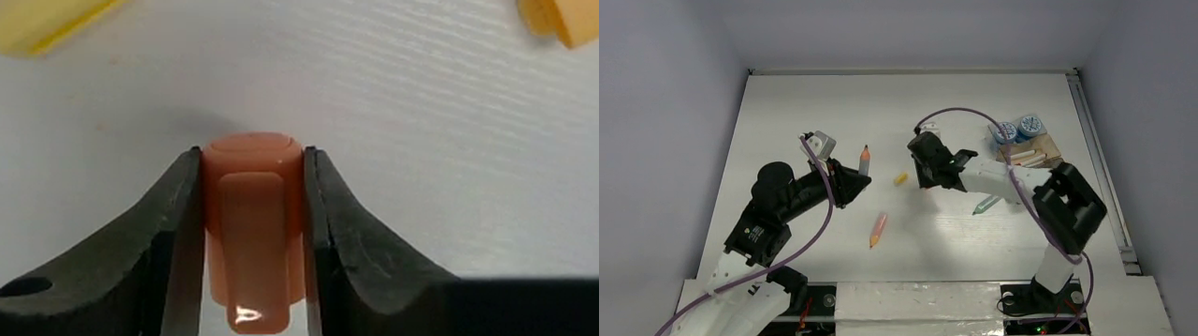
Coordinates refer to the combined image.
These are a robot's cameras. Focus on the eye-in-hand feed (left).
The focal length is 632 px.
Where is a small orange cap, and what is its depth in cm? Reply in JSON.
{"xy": [252, 231], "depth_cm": 13.5}
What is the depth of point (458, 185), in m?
0.20
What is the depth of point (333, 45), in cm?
19.3
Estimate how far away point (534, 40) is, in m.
0.19
